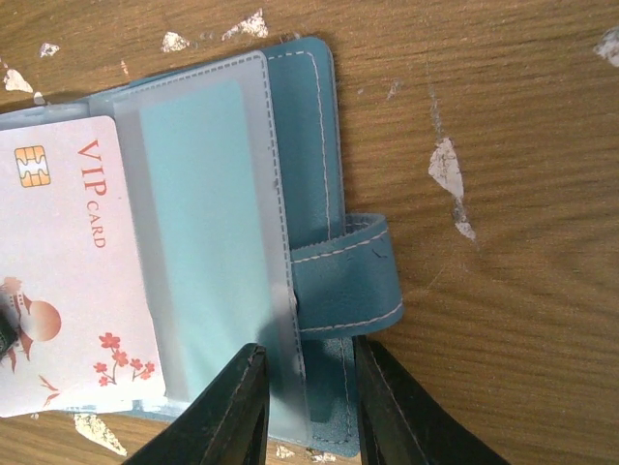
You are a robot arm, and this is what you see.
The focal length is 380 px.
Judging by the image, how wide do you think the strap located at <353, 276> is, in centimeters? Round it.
approximately 2 centimeters
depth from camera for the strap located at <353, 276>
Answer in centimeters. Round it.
approximately 8 centimeters
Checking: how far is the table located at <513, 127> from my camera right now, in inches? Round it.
approximately 3 inches
